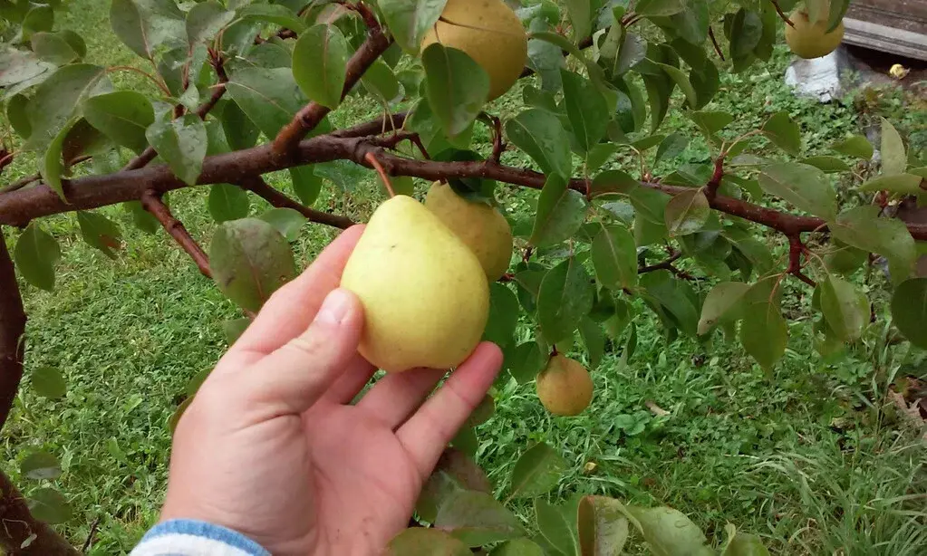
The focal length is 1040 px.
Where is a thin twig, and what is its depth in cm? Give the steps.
Position in the image: (292, 204)
Opposite edges: (239, 180), (350, 227)
Span in pixels = √((350 − 239)² + (227 − 180)²) = 121 px
Actual span ≈ 7.3 cm
Distance = focal length × actual span / span in pixels = 1040 × 7.3 / 121 = 62.7 cm
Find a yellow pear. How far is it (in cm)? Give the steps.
Position in the image: (415, 289)
Opposite edges: (391, 198), (438, 367)
Span in pixels = √((438 − 391)² + (367 − 198)²) = 175 px
Actual span ≈ 8.4 cm
Distance = focal length × actual span / span in pixels = 1040 × 8.4 / 175 = 49.9 cm
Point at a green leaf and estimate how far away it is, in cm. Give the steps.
Position in the image: (250, 262)
Opposite edges: (237, 221), (263, 304)
Span in pixels = √((263 − 237)² + (304 − 221)²) = 87 px
Actual span ≈ 4.2 cm
Distance = focal length × actual span / span in pixels = 1040 × 4.2 / 87 = 50.2 cm
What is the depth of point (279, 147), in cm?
52.6
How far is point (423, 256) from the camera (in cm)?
50.0
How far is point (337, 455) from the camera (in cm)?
57.0
